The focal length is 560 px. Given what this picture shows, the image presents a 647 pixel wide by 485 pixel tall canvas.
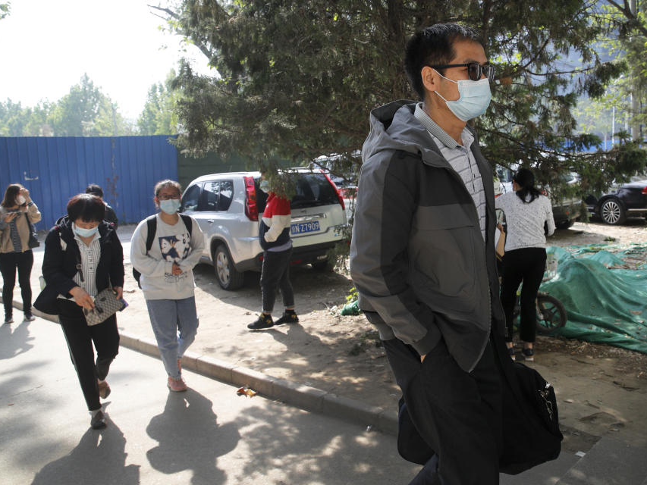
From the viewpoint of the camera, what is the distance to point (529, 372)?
227cm

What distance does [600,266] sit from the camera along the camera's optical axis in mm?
7024

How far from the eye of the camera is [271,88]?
19.2ft

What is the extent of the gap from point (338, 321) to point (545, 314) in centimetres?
252

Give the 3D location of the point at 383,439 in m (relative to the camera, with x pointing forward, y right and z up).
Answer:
(4.16, 0.45, -1.47)

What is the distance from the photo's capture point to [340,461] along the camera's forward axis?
3.85m

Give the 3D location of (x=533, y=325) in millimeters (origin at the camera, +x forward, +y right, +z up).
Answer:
(5434, 2065, -816)

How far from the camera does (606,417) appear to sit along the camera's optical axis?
13.4ft

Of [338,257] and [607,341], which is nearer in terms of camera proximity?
[607,341]

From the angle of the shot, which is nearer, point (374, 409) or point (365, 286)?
point (365, 286)

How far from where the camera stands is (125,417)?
15.6ft

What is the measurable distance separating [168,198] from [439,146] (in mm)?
3396

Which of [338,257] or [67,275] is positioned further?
[338,257]

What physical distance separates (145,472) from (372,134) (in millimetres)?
2905

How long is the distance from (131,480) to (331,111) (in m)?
4.06

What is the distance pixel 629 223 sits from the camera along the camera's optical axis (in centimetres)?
1450

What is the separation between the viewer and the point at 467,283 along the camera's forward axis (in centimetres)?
201

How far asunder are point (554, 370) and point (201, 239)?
11.5 ft

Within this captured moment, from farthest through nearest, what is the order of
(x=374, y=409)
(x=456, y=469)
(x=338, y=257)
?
(x=338, y=257) → (x=374, y=409) → (x=456, y=469)

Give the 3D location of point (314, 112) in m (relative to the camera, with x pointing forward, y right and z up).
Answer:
(6.16, -0.10, 1.44)

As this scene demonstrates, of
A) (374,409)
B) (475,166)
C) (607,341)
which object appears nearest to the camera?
(475,166)

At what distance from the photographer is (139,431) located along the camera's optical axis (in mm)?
4482

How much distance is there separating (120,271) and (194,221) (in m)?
0.90
